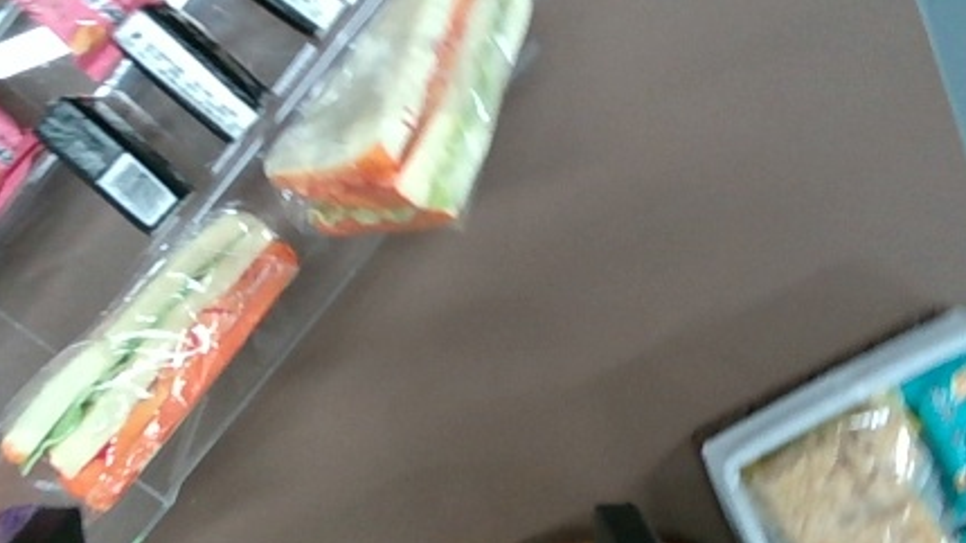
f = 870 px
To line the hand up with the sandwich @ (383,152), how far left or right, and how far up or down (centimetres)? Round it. 0 centimetres right and 6 centimetres up
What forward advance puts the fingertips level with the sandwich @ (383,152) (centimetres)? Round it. about 15 centimetres
